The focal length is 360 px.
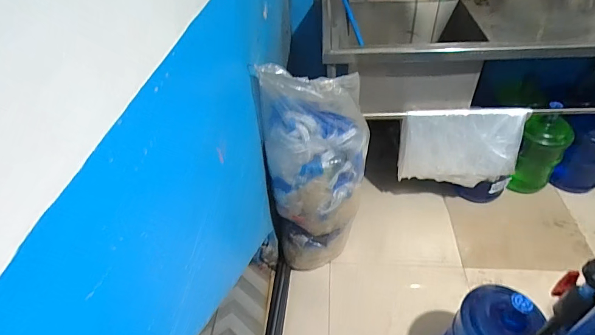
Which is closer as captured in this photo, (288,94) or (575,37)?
(288,94)

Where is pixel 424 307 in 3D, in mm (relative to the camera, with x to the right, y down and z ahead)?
(509, 557, 1448)

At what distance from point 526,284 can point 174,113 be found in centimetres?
155.7

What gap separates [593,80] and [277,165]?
66.60 inches

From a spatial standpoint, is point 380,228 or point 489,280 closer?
point 489,280

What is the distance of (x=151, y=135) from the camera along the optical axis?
0.523 metres

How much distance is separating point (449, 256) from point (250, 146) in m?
1.101

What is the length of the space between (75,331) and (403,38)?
1701mm

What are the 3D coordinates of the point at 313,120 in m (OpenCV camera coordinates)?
(0.051, -0.149, 1.129)

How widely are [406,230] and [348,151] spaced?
0.782 m

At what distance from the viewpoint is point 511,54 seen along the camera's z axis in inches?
66.18

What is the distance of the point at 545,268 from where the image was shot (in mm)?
1506

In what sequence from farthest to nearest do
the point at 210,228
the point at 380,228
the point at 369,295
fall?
the point at 380,228
the point at 369,295
the point at 210,228

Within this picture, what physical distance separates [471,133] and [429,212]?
502mm

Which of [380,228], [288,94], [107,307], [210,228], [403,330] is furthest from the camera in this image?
[380,228]

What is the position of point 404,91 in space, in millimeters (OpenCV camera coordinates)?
(441, -312, 1467)

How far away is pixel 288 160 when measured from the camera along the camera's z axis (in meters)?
1.173

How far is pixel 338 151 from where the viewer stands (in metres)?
1.213

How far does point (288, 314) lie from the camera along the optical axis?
1.447 m

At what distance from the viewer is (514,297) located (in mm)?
1008

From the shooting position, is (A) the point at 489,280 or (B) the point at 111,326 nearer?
(B) the point at 111,326

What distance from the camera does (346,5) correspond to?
150.3 cm

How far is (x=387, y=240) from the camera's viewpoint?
1.798 m
